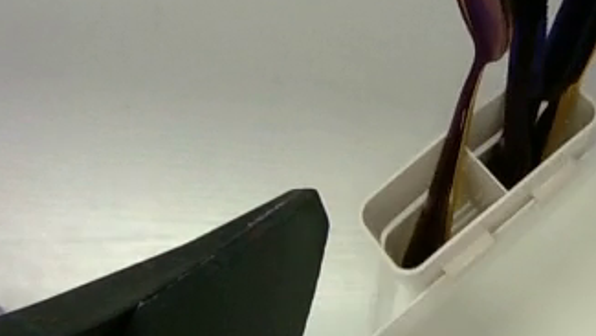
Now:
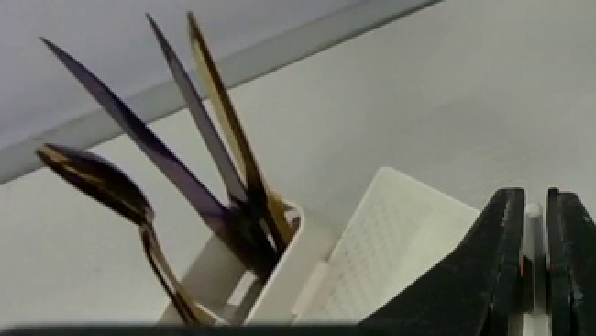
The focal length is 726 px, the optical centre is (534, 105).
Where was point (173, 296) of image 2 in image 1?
[456, 132]
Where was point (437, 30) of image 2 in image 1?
out of view
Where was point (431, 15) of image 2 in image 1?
out of view
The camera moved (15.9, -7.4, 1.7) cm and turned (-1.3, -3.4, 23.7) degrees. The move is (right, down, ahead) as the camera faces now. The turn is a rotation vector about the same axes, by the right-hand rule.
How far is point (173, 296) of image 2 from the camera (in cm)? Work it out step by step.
In image 1: (456, 132)
Lens distortion: small
With the camera's turn undone = (456, 132) rotated by (1.3, 3.4, -23.7) degrees = (512, 136)
Parallax in x = 512 − 173 = 339 px
Pixels from centre = 512 − 534 = -22 px
Depth = (focal length × move right − pixels from centre × move ahead) / parallax = (726 × 15.9 − (-22) × 1.7) / 339 = (11543.4 − (-37.4)) / 339 = 11580.8 / 339 = 34.2 cm
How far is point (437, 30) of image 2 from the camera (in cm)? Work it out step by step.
In image 1: out of view, so can't triangulate
Estimated depth ≈ 51.9 cm
